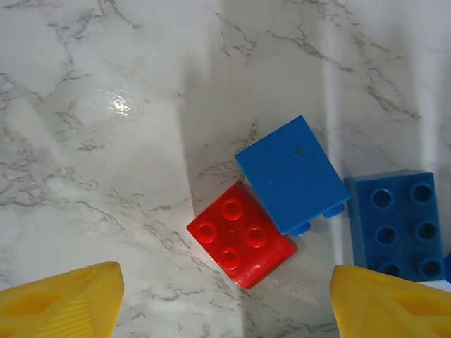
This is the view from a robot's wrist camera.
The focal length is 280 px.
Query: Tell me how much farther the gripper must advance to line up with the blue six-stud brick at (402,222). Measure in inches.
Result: 1.1 inches
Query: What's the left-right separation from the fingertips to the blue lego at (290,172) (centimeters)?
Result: right: 2.5 centimeters
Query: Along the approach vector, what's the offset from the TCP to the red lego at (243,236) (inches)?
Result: 1.3 inches
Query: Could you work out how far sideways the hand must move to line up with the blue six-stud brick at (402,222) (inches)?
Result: right: 2.9 inches
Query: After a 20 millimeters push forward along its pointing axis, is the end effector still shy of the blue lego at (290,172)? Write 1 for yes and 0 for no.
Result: 1
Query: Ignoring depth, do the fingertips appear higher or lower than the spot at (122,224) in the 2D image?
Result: lower
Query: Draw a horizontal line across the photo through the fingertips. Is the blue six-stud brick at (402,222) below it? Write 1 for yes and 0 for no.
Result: 0
